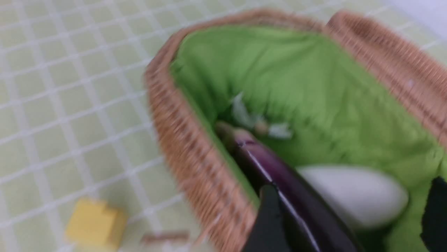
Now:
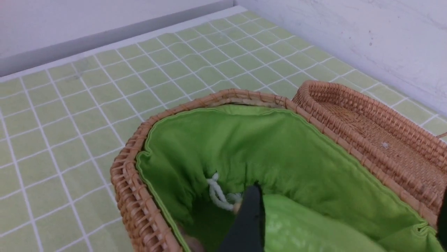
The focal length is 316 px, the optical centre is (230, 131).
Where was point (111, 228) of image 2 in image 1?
[137, 136]
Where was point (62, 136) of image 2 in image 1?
[86, 45]
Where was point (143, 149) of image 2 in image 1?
[176, 58]
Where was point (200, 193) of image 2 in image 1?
[222, 111]
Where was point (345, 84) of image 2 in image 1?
[379, 19]
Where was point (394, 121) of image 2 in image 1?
[424, 60]
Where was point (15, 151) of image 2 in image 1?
[41, 55]
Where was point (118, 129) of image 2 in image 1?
[141, 44]
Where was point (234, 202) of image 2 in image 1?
[254, 123]
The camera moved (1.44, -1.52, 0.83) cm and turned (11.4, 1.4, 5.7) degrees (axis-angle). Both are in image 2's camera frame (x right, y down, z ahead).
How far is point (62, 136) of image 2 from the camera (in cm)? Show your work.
Same point in image 1: (86, 45)
Lens distortion: small
Without the rotation = (86, 45) rotated by (-11.4, -1.4, -5.7) degrees = (76, 124)
Disparity in x = 76 - 62 = 14 px
Pixels from centre = 76 - 230 = -154 px
Depth = (focal length * move right - pixels from centre * move ahead) / disparity = (316 * 1.44 - (-154) * 0.83) / 14 = (455.04 - (-127.82)) / 14 = 582.86 / 14 = 41.6 cm
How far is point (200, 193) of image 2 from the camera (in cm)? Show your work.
Same point in image 1: (222, 111)
Lens distortion: small
Without the rotation = (222, 111) rotated by (-11.4, -1.4, -5.7) degrees = (215, 175)
Disparity in y = 175 - 193 = -18 px
Pixels from centre = 175 - 131 = 44 px
Depth = (focal length * move down - pixels from centre * move ahead) / disparity = (316 * (-1.52) - 44 * 0.83) / (-18) = (-480.32 - 36.52) / (-18) = -516.84 / (-18) = 28.7 cm
